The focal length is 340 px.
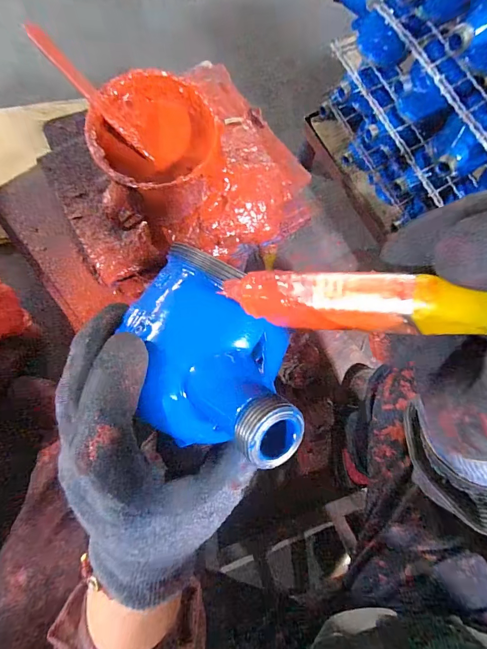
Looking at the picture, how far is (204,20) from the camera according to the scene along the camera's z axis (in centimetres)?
102.2

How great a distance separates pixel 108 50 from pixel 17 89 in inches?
12.80

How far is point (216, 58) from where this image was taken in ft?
3.562

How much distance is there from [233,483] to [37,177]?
0.479 metres

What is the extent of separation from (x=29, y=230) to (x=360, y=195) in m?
0.599

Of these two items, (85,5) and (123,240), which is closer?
(123,240)

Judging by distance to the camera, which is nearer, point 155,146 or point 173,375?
point 173,375

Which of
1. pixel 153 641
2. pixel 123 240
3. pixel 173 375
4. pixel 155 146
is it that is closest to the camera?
pixel 173 375

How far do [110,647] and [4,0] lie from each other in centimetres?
151.6

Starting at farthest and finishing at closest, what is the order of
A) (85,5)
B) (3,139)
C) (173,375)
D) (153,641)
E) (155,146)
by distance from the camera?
(85,5) > (3,139) > (155,146) > (153,641) > (173,375)

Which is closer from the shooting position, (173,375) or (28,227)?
(173,375)

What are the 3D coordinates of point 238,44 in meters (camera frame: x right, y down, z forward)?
(-0.016, -0.873, 1.073)

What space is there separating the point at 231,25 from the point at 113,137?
970 mm

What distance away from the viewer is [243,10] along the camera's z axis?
3.360 feet

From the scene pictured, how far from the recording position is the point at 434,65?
1.367ft

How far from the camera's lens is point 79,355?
0.159 m

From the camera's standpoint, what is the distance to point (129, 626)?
7.85 inches

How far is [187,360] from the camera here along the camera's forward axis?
0.143 metres

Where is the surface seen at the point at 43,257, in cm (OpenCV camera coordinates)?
(-27.2, -9.2, 46.9)

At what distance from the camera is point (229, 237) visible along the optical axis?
0.447 m

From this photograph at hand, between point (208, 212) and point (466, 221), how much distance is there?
1.185 feet

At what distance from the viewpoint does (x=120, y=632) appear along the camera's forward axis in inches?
7.76

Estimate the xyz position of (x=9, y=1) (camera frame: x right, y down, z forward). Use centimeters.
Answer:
(-68.5, -94.4, 100.7)
